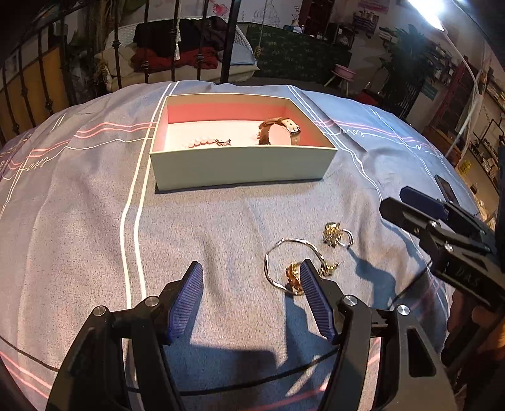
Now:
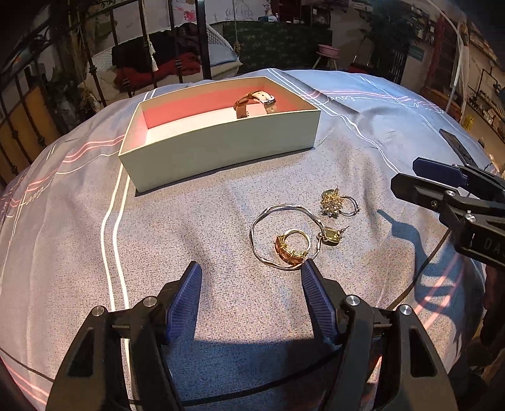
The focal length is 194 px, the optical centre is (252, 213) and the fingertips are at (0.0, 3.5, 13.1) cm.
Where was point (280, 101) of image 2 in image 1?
[303, 132]
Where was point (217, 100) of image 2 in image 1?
[240, 112]
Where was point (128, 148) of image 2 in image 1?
[156, 146]
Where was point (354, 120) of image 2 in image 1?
[361, 157]
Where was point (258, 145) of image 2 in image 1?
[276, 171]
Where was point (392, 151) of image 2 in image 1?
[388, 193]
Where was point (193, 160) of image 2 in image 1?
[218, 173]
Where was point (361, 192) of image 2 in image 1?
[357, 228]
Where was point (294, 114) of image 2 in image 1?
[314, 150]
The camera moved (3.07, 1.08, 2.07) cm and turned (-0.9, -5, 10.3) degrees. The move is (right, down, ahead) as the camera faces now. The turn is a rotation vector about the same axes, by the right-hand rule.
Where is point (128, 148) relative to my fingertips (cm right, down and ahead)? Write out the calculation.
In image 1: (156, 146)
Lens distortion: too large to triangulate
Depth ≈ 15.8 cm
Right of the camera ≈ -12.4 cm
Down from the camera ≈ -6.4 cm
Offset = (right, down, depth) - fingertips = (-12.4, -6.4, 15.8) - (0.0, 3.5, 13.1) = (-12.4, -9.9, 2.7) cm
Between the fingers? no
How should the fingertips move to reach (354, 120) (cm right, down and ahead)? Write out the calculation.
In image 1: (361, 157)
Lens distortion: too large to triangulate
Depth ≈ 24.0 cm
Right of the camera ≈ 15.6 cm
Down from the camera ≈ -14.1 cm
Offset = (right, down, depth) - fingertips = (15.6, -14.1, 24.0) - (0.0, 3.5, 13.1) = (15.6, -17.6, 10.9) cm
Between the fingers? no
